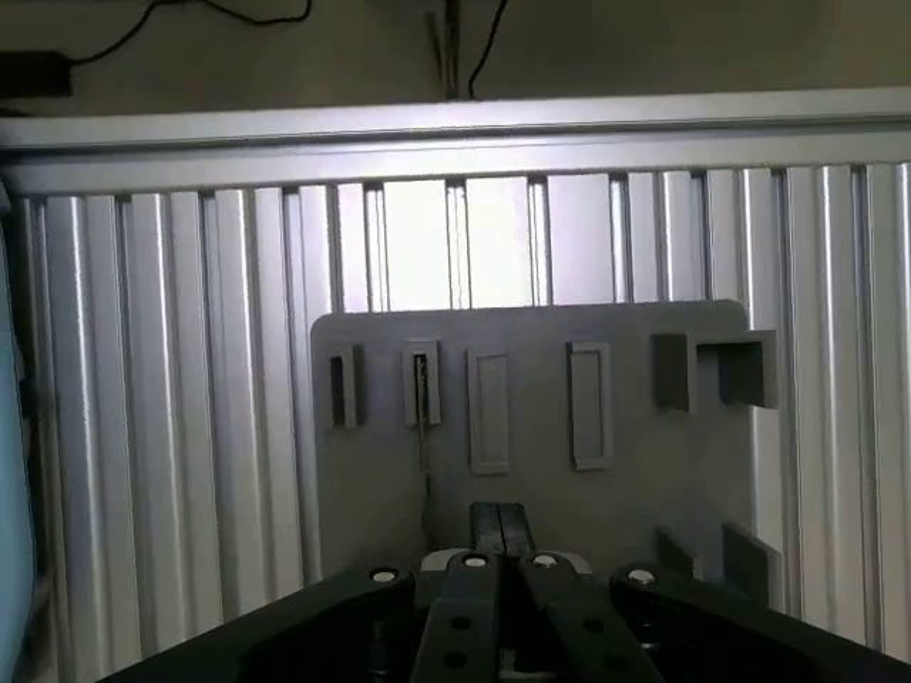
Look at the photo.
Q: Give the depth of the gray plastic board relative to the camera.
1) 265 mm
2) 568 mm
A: 1)
